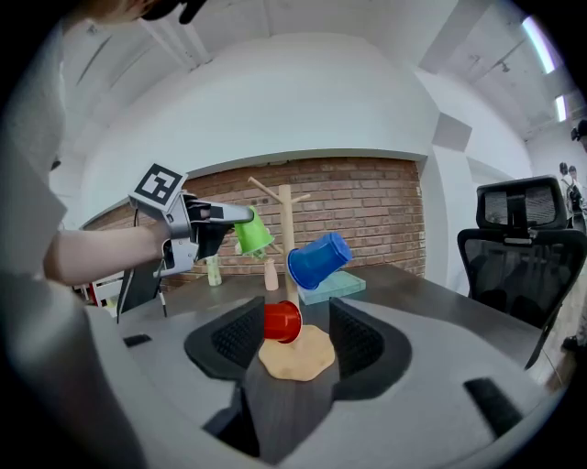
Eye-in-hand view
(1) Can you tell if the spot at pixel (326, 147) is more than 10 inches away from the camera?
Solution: Yes
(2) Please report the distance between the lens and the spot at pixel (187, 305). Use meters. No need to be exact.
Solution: 0.42 meters
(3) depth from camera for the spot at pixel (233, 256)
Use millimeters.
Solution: 828 millimeters
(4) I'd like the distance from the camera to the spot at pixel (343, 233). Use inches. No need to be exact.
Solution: 31 inches
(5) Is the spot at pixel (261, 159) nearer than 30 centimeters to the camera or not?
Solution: No
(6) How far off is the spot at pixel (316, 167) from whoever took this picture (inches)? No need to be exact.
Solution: 31 inches
